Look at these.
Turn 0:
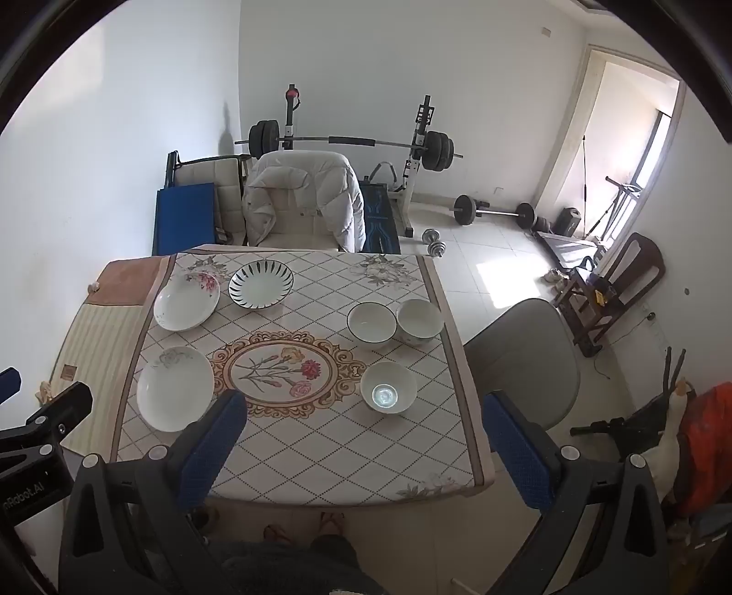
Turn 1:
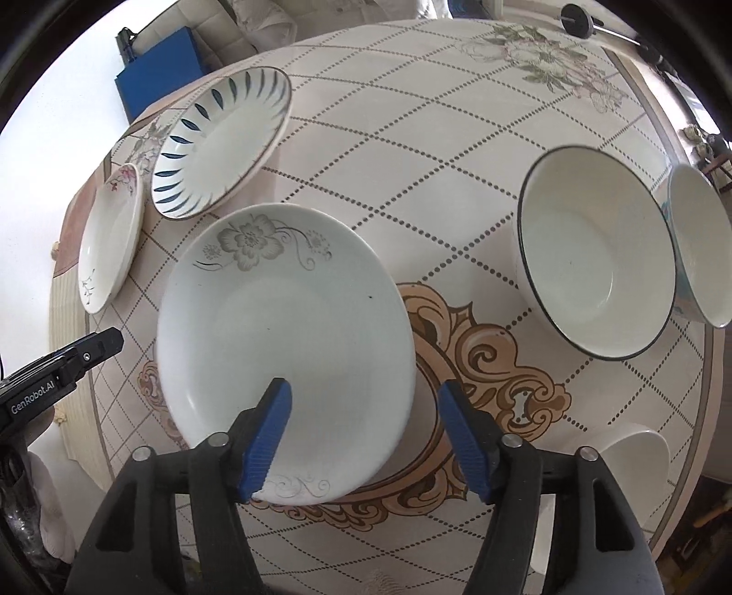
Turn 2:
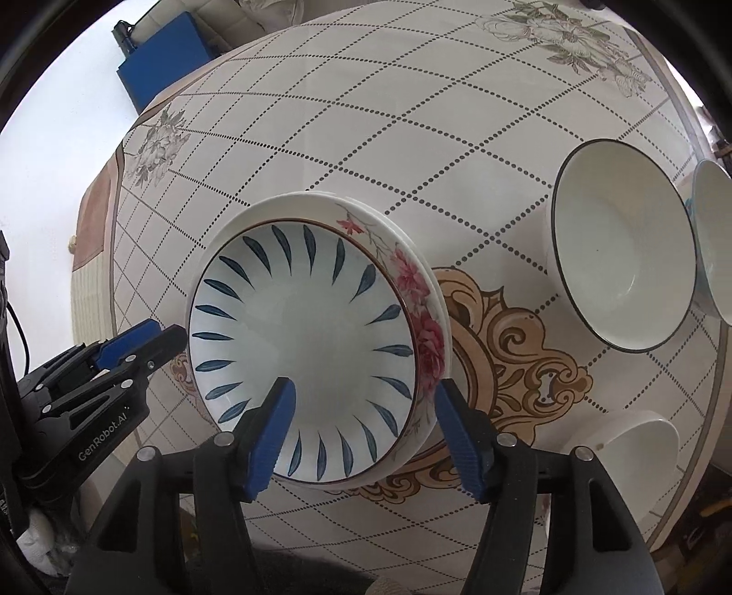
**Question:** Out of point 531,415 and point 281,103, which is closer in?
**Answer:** point 531,415

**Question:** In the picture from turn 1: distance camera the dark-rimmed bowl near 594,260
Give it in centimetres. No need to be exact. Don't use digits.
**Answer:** fifteen centimetres

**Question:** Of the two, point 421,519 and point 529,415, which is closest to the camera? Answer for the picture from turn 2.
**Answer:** point 529,415

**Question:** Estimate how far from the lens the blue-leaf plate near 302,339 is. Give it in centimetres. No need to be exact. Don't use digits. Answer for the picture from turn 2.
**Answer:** nineteen centimetres

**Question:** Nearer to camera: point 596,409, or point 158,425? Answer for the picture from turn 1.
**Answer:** point 596,409

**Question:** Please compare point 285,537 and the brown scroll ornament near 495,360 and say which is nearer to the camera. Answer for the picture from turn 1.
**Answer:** the brown scroll ornament near 495,360

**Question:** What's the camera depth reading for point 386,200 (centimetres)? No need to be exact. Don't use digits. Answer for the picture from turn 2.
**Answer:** nineteen centimetres

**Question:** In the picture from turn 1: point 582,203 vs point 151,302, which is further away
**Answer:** point 151,302

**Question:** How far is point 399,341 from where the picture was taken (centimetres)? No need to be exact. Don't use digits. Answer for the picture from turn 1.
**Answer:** fifteen centimetres

